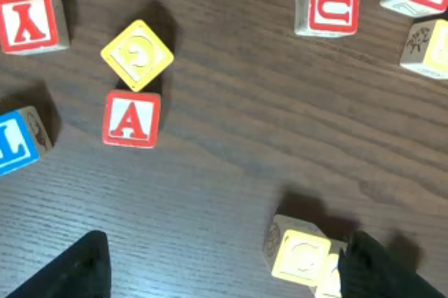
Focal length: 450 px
Does the plain yellow-faced cube at 135,55 need to move down or up in the image so that it reaches the blue block at 2,140?

Down.

The plain yellow-faced cube at 135,55 is the destination. Which way should the blue block at 2,140 be pushed: left or right?

Right.

Moving forward 0.07 m, would the gripper's fingertips stop short of the blue block at 2,140?

Yes.

Can you tell me whether moving the gripper 0.08 m forward would leave its fingertips short of the plain yellow-faced cube at 135,55?

Yes.

